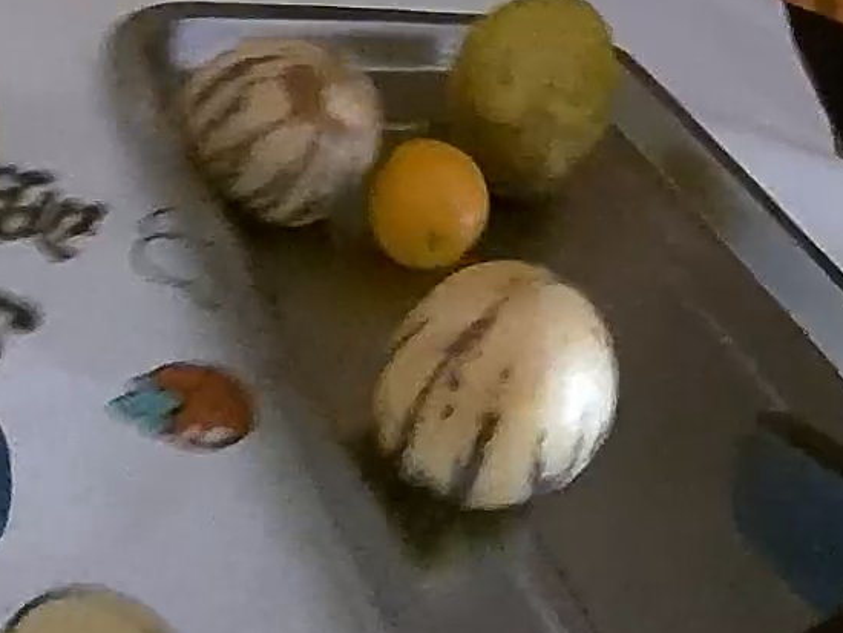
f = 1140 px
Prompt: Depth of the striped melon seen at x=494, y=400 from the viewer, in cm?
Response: 22.3 cm

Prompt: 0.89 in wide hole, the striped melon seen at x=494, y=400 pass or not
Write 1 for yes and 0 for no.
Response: 0

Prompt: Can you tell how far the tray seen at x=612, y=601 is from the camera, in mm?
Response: 231 mm

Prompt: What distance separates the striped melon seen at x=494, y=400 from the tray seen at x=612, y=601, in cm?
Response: 5.7 cm

